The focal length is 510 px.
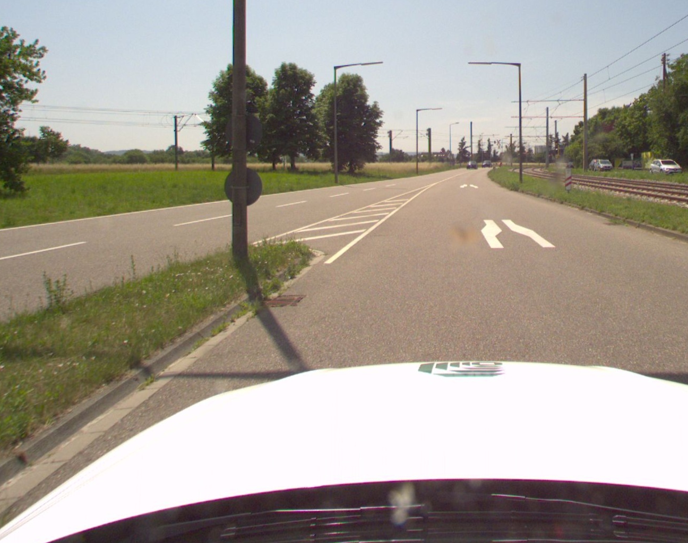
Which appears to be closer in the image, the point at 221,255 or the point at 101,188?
the point at 221,255

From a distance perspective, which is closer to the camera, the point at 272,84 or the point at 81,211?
the point at 81,211

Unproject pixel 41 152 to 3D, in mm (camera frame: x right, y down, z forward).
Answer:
(-34249, -14338, 67433)

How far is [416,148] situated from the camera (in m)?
66.0

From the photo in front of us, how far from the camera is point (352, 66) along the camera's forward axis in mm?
36620

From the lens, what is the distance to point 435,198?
23.7 metres

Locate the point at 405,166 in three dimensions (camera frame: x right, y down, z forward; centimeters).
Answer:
(911, -1463, 7296)

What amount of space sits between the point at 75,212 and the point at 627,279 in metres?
16.7

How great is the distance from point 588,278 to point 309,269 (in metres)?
4.14

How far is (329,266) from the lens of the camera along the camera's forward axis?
8.49 meters

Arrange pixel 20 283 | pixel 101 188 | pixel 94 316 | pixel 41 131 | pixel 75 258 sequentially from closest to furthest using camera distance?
pixel 94 316
pixel 20 283
pixel 75 258
pixel 101 188
pixel 41 131

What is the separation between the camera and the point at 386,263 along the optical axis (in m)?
8.42

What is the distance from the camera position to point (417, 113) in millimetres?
65152

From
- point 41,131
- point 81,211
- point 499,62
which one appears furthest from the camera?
point 41,131

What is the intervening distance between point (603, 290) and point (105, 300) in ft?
18.4

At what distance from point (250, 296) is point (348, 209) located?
1254cm

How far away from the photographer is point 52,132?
68380 millimetres

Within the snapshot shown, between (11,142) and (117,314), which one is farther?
(11,142)

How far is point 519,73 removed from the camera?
33.1 meters

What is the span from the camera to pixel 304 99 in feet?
165

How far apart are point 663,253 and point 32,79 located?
1128 inches

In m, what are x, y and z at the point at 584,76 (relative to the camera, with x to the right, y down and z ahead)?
(24.00, -18.84, 45.56)

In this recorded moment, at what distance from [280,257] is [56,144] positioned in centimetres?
6885
